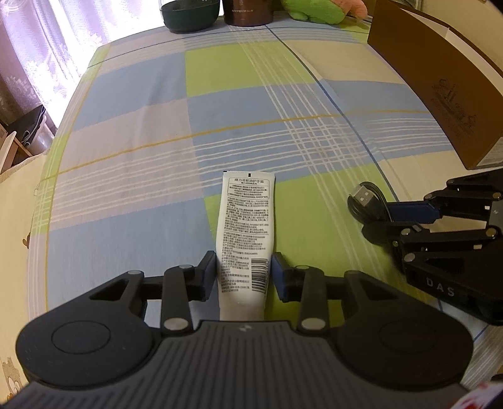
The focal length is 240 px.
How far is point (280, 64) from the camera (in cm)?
31.0
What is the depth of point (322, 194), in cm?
20.1
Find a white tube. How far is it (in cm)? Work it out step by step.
Position in the image: (245, 230)
Endpoints: (216, 245), (272, 247)
Apparent span = √((272 − 216)² + (247 − 245)²) = 56 px
Real span ≈ 3.9 cm
Depth = focal length × real span ÷ apparent span = 240 × 3.9 ÷ 56 = 16.7 cm
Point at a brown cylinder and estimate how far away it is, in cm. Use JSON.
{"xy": [243, 13], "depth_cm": 37.0}
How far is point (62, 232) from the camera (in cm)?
18.4
